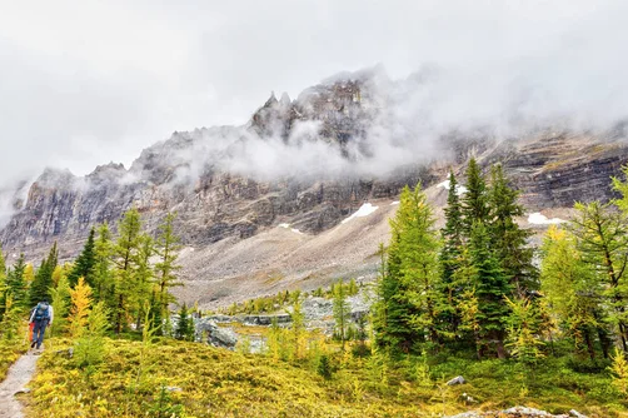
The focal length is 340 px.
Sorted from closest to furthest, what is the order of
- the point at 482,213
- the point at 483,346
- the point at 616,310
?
the point at 616,310 < the point at 483,346 < the point at 482,213

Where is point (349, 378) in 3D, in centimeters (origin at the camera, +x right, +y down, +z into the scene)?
(222, 1072, 2143)

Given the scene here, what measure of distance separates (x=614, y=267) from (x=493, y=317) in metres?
7.41

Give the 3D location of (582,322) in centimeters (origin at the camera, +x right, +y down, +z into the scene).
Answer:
(1683, 717, 2200)

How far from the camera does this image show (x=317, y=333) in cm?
6184

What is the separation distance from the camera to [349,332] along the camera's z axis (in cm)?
4055

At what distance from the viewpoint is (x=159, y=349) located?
2034cm

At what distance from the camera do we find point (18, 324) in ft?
88.1

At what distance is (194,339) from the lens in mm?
34731

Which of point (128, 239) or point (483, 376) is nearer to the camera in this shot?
point (483, 376)

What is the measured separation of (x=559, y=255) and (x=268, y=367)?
20443 mm

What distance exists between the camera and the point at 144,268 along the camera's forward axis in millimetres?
31221

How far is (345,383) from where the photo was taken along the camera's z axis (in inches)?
795

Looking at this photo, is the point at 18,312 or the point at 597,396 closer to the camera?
the point at 597,396

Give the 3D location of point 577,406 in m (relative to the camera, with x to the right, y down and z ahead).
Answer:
(11.79, 8.88, 15.58)

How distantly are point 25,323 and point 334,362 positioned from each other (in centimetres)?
2916

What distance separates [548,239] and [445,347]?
12.9 meters

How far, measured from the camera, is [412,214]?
90.6ft

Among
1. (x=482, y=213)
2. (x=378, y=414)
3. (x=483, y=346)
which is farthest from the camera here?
(x=482, y=213)

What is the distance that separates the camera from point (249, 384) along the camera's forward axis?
53.8ft

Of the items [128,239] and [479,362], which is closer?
[479,362]

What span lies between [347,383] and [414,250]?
10649 millimetres

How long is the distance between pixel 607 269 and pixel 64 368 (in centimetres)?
2924
